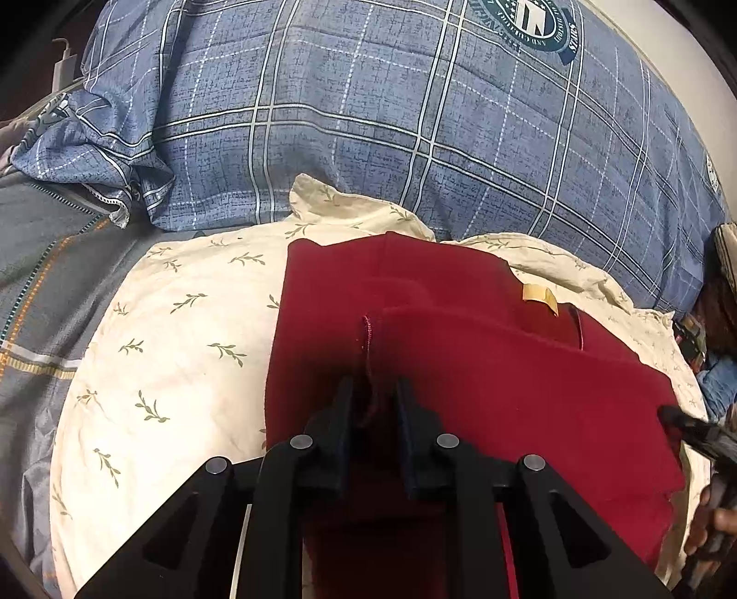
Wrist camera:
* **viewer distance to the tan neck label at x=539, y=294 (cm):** 23.5
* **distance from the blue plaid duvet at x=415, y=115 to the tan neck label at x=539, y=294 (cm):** 20.0
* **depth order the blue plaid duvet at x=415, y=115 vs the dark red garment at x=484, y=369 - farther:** blue plaid duvet
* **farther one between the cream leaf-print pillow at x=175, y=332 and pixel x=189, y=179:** pixel x=189, y=179
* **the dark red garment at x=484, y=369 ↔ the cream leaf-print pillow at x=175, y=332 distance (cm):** 17.6
